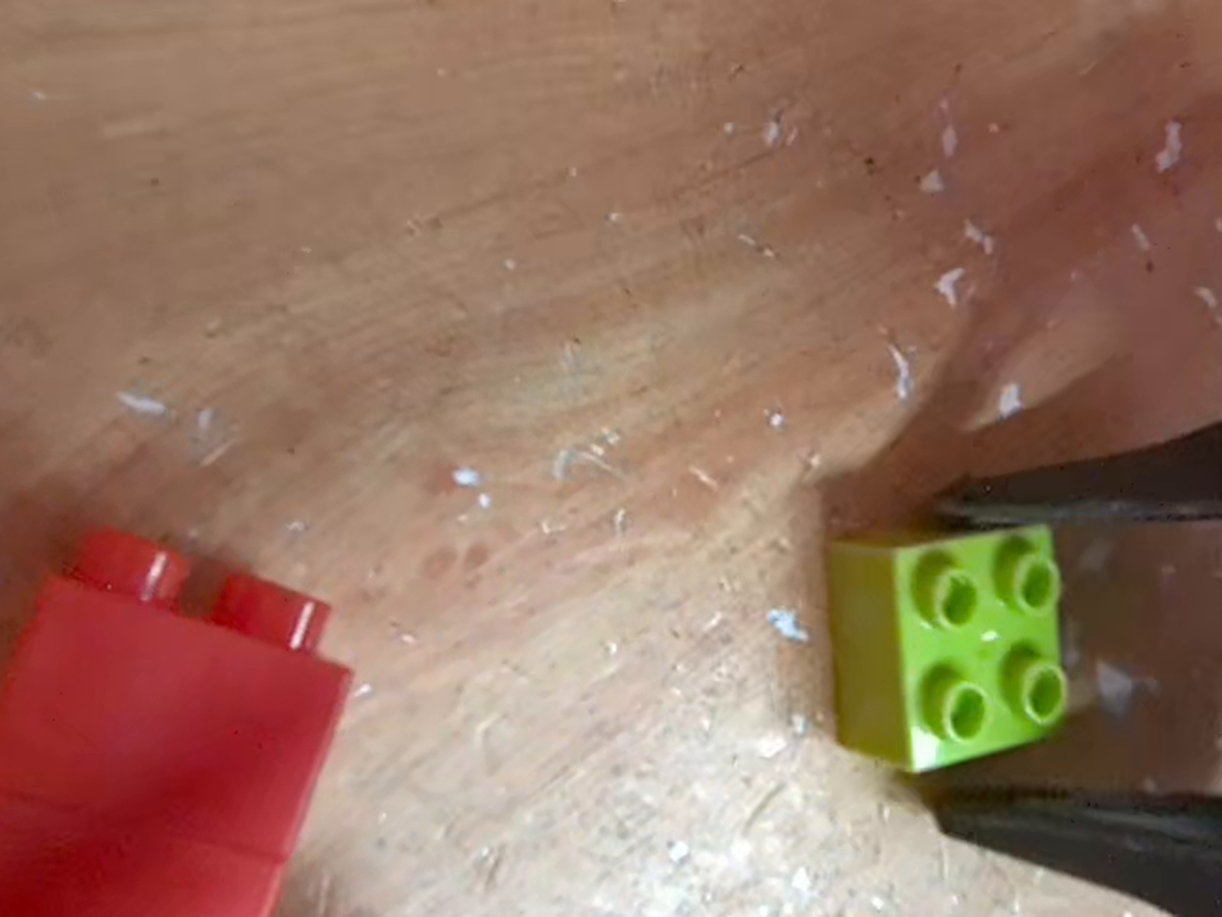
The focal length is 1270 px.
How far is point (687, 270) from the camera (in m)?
0.19
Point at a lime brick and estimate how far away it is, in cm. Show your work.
Pixel: (955, 685)
Endpoints: (833, 658), (1059, 642)
Apparent size = sqrt((1059 - 833)^2 + (658 - 642)^2) = 227 px
Actual size ≈ 3.7 cm
Distance = focal length * actual size / apparent size = 1270 * 3.7 / 227 = 20.7 cm
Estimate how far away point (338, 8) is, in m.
0.17
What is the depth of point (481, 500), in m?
0.18
